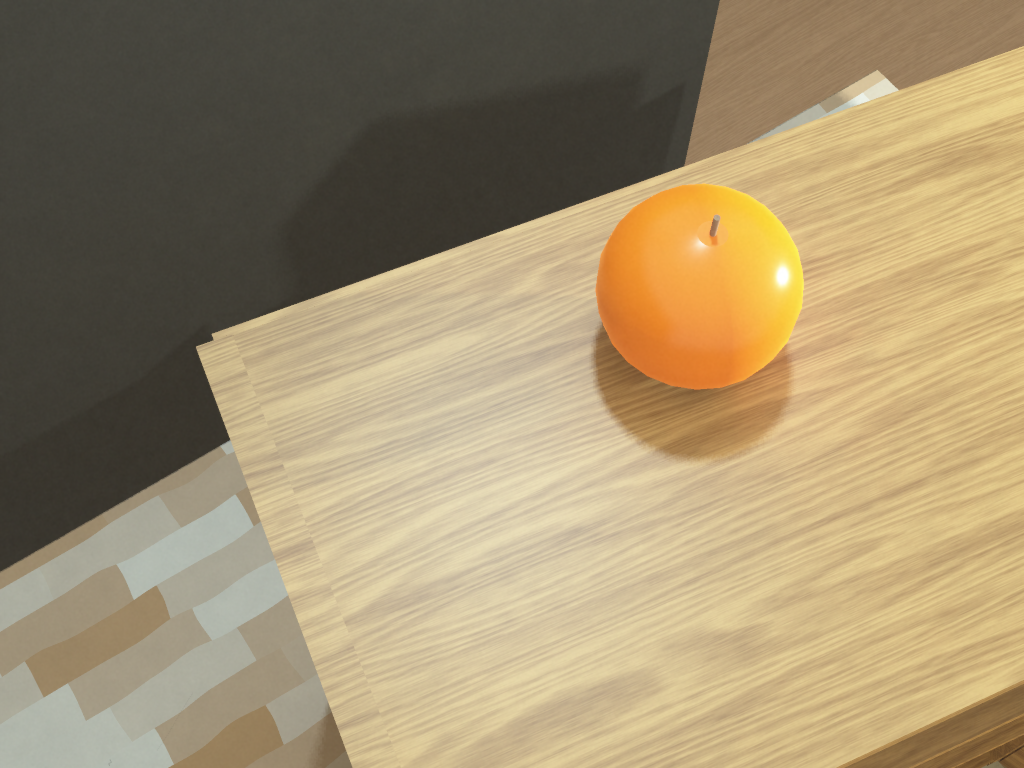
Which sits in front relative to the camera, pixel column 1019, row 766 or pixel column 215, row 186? pixel column 1019, row 766
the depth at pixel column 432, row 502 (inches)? 19.7
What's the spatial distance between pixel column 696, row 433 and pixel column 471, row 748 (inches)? 5.9
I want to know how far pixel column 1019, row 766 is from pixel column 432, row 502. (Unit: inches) 25.3
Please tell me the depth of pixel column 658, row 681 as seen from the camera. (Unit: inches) 18.5
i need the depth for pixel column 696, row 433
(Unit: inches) 20.3
